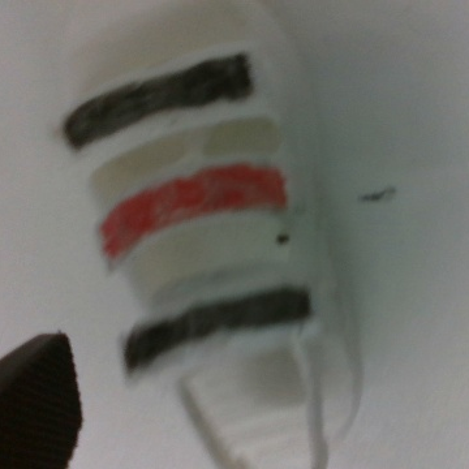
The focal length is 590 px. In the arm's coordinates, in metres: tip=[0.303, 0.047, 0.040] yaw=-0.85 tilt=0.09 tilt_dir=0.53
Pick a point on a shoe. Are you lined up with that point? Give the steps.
Shoe: pixel (202, 235)
Going straight down, the gripper lands at: (308, 345)
Error right in the picture ≈ -0.024 m
Error up in the picture ≈ 0.027 m
Picture right, in the arm's axes = (cos(yaw), sin(yaw)) = (cos(-0.85), sin(-0.85)) = (0.660, -0.751)
Picture up, in the arm's axes = (-sin(yaw), cos(yaw)) = (0.751, 0.660)
Move = error right · picture right + error up · picture up = -0.024 · (0.660, -0.751) + 0.027 · (0.751, 0.660) = (0.004, 0.036) m
Target = tip + move = (0.303, 0.047) + (0.004, 0.036) = (0.307, 0.083) m
Length of the move = √(0.004² + 0.036²) = 0.036 m
Lined up (within 0.02 m)? 0.036 ≥ 0.02, so no
